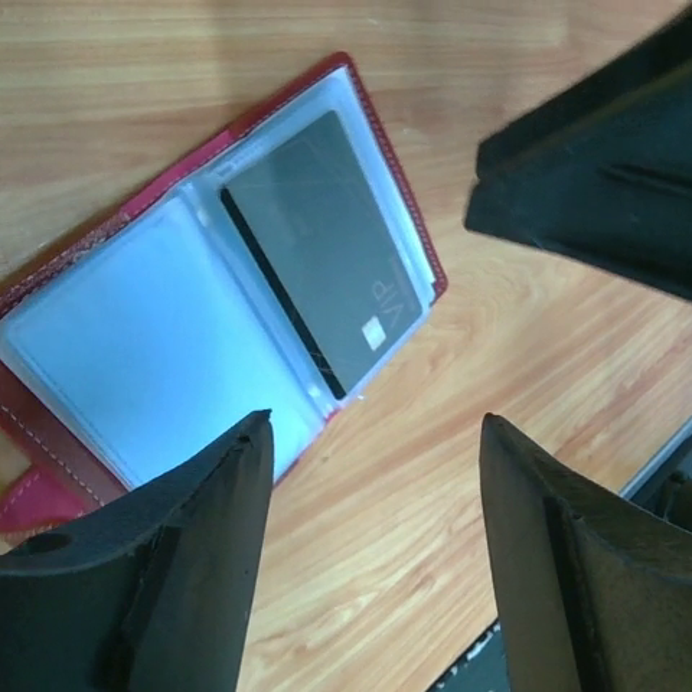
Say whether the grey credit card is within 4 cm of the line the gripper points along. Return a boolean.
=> True
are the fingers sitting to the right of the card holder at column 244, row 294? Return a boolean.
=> True
